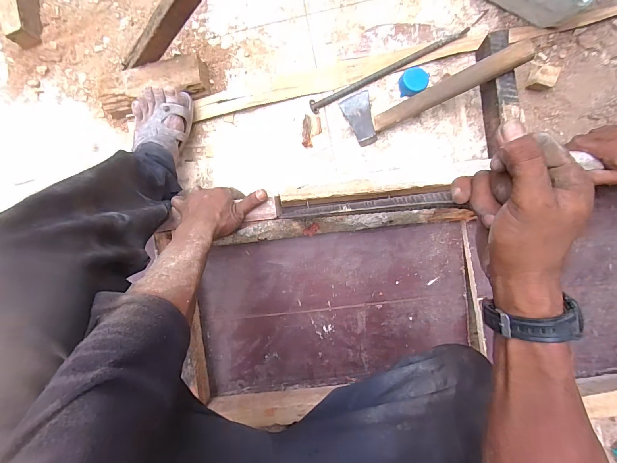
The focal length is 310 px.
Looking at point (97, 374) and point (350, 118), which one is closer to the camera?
point (97, 374)

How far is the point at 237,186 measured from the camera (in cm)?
67.6

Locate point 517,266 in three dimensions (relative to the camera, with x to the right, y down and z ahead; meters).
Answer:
(0.155, 0.026, 0.228)

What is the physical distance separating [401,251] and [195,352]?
1.385 feet

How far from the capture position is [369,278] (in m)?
0.567

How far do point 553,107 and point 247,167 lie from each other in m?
0.643

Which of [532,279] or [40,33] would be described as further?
[40,33]

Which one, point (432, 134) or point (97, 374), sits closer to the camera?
point (97, 374)

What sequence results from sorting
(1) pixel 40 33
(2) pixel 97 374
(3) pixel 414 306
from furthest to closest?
(1) pixel 40 33
(3) pixel 414 306
(2) pixel 97 374

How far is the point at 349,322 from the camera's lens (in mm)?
579

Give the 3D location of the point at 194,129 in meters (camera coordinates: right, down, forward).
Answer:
(-0.252, -0.225, 0.678)

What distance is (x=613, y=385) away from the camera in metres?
0.475

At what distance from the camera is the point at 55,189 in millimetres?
302

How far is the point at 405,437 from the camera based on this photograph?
0.333 meters

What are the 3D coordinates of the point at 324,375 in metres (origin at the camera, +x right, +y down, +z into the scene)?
(0.032, 0.280, 0.596)

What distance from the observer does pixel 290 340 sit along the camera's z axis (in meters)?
0.595

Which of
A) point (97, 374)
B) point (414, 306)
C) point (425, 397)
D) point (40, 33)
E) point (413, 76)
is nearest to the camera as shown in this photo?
point (97, 374)

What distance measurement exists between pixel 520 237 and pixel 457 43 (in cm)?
59.8

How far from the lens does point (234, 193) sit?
531 mm

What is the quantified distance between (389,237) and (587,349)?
378 millimetres

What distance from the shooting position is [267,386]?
1.974 ft

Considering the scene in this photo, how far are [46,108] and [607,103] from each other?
122.1cm

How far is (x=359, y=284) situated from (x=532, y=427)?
349 mm
